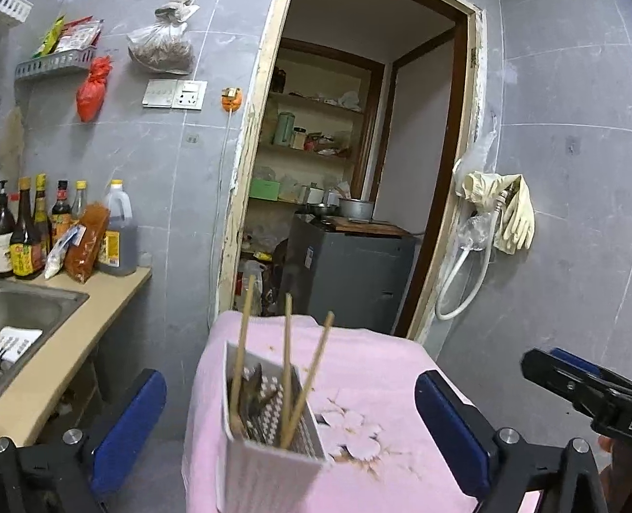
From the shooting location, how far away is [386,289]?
1.413 meters

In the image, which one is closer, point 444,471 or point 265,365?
point 265,365

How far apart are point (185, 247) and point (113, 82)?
557 mm

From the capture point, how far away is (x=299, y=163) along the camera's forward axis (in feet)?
7.010

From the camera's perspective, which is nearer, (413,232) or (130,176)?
(130,176)

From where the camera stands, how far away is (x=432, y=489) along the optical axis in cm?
28.2

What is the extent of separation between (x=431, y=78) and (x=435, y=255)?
3.558 feet

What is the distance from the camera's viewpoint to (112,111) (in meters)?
0.630

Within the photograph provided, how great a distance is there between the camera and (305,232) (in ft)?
4.886

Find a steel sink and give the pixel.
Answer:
[3,317]

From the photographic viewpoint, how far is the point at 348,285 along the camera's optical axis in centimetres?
134.2

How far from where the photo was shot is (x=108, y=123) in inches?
25.10

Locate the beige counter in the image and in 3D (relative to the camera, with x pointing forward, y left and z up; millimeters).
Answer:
(110,288), at (597, 490, -67)

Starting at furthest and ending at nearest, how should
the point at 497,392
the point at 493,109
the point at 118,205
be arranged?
1. the point at 493,109
2. the point at 497,392
3. the point at 118,205

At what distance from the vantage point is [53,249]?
22.18 inches

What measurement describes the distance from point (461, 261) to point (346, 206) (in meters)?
0.826

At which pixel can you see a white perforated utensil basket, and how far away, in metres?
[269, 459], 0.161 metres

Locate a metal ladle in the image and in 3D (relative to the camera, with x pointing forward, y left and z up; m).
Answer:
[254,390], at (0.254, 0.056, -0.124)

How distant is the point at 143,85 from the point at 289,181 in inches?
60.65

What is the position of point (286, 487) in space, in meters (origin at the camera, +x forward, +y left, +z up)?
(0.179, 0.019, -0.175)

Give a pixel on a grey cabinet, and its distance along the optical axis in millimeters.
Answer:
[345, 273], 1322 millimeters

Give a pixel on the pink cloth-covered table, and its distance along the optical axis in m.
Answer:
[393,492], 0.276 m

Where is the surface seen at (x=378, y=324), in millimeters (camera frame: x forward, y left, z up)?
(1449, -313, -332)
